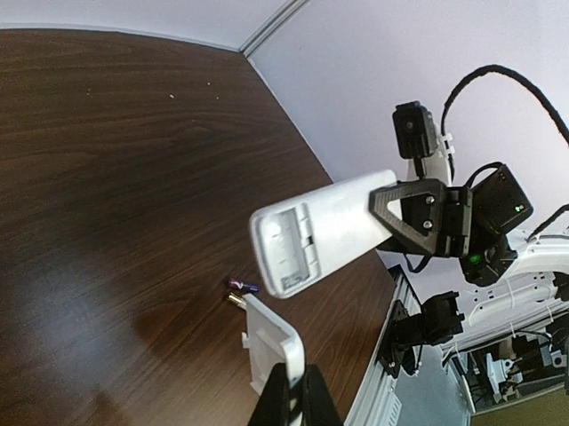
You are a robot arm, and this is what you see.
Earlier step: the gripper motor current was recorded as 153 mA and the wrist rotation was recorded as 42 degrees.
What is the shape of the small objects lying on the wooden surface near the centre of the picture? They are cylindrical.
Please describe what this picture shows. A robot arm with a black gripper holds a white device above a dark wooden table, while a thin white plastic piece is held at the bottom edge and small battery-like cylinders lie on the table.
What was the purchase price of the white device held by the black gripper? The price of the device cannot be determined from the photo.
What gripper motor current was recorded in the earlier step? The recorded gripper motor current was 153 mA.
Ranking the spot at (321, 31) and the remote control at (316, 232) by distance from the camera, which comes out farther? The spot at (321, 31).
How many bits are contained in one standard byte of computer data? One standard byte contains eight bits.
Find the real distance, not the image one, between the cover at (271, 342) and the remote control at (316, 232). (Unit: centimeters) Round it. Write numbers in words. Ten centimetres.
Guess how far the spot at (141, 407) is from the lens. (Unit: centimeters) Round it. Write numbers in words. Twenty centimetres.
